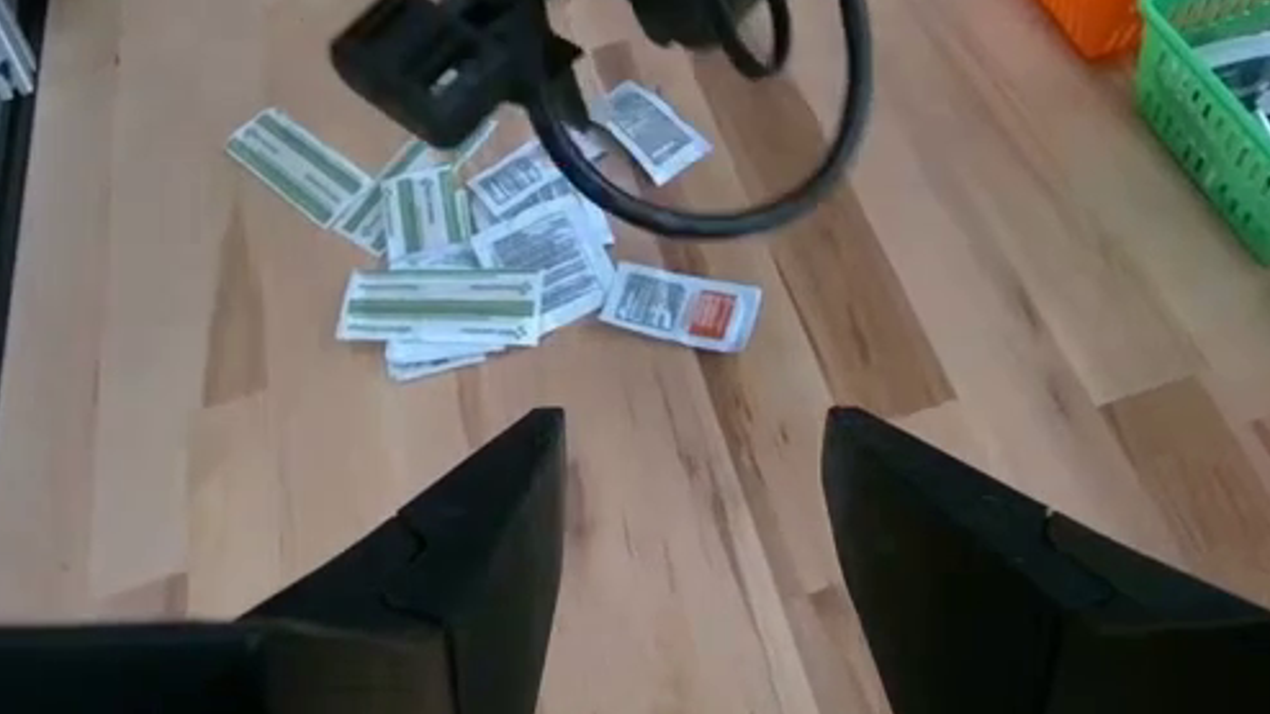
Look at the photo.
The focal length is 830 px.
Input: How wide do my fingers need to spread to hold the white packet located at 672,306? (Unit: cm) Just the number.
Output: 2.9
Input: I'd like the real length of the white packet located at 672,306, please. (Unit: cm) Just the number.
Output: 6.1
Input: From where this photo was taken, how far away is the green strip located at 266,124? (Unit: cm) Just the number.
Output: 43.8
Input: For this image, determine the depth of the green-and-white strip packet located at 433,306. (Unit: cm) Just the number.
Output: 36.2
